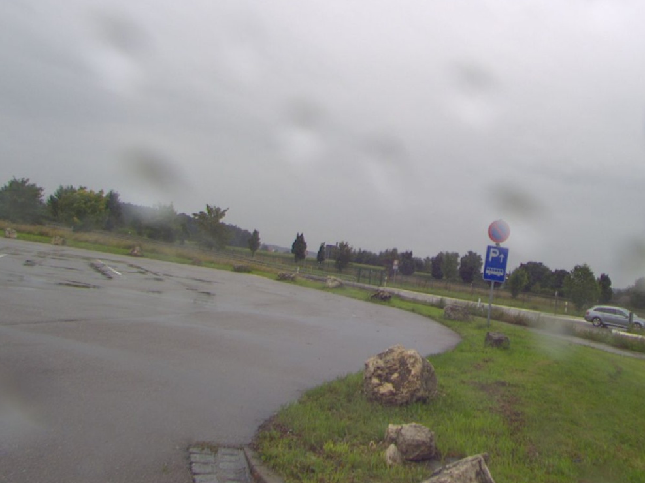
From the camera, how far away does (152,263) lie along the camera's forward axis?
3809 centimetres

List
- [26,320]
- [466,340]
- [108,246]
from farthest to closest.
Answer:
[108,246] → [466,340] → [26,320]

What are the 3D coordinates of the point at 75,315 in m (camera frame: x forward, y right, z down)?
(10.23, -3.63, 1.07)

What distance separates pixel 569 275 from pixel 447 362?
54984 millimetres

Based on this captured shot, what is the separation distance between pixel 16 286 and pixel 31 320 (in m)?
4.89

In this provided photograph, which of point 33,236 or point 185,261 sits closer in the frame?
point 185,261

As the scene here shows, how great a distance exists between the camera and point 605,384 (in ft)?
28.9

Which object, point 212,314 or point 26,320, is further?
point 212,314

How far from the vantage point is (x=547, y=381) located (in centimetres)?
823

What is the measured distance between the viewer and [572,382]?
831 centimetres

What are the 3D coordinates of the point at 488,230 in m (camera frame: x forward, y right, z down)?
(16.91, 4.50, -0.29)

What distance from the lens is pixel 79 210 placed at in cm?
8232

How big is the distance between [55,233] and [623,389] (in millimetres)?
50073

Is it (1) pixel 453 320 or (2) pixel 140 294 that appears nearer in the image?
(2) pixel 140 294

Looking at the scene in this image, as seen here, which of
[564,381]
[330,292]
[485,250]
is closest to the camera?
[564,381]

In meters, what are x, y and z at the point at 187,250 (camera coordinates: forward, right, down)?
(47.95, -9.46, 0.67)

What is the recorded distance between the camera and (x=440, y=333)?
14098mm

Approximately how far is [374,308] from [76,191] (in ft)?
237

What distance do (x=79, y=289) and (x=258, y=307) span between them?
3800mm

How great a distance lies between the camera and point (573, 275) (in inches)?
2326

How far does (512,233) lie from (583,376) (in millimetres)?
8254

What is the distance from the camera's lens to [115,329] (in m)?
9.19

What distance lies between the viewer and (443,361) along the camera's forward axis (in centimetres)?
967
